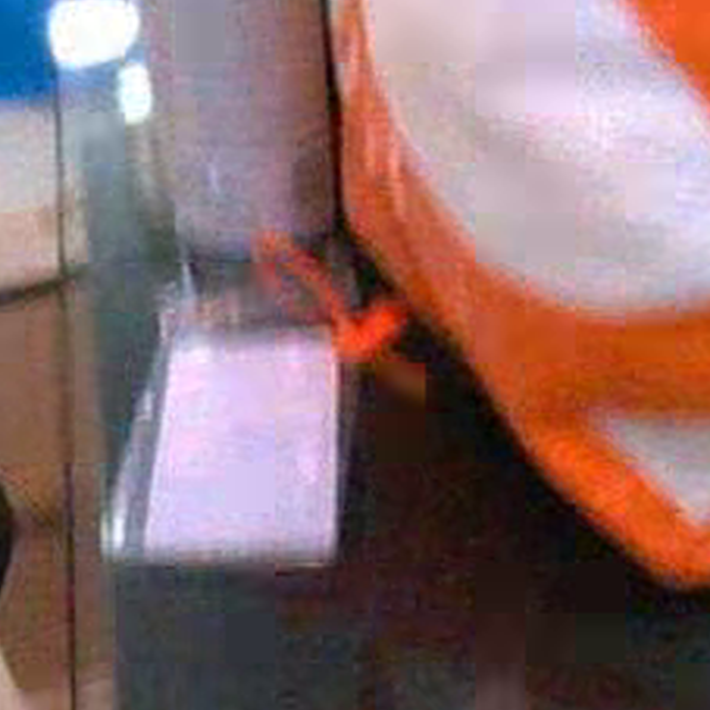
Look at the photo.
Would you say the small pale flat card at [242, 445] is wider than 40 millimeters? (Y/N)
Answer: Y
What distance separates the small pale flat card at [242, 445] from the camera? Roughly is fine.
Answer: 379 millimeters
